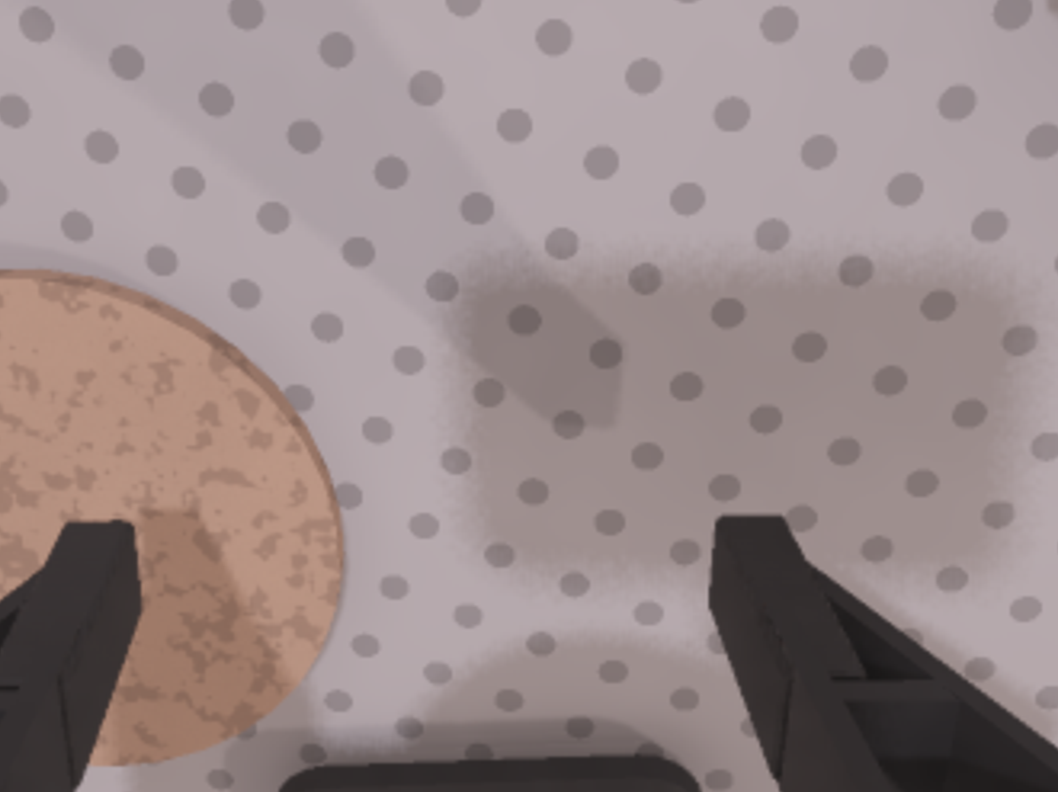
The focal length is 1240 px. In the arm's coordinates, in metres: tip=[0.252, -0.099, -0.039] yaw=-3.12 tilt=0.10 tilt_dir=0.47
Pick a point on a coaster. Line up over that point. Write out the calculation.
Coaster: pixel (46, 434)
Spot straight below the gripper: (438, 478)
Offset right in the image ≈ -0.056 m
Offset up in the image ≈ 0.007 m
Image right, in the arm's axes = (cos(yaw), sin(yaw)) = (cos(-3.12), sin(-3.12)) = (-1.000, -0.022)
Image up, in the arm's axes = (-sin(yaw), cos(yaw)) = (0.022, -1.000)
Move = offset right * image right + offset up * image up = -0.056 * (-1.000, -0.022) + 0.007 * (0.022, -1.000) = (0.056, -0.006) m
Target = tip + move = (0.252, -0.099) + (0.056, -0.006) = (0.308, -0.105) m
Length of the move = sqrt(0.056^2 + (-0.006)^2) = 0.056 m
Lined up to begin with (within 0.02 m)? 0.056 >= 0.02, so no
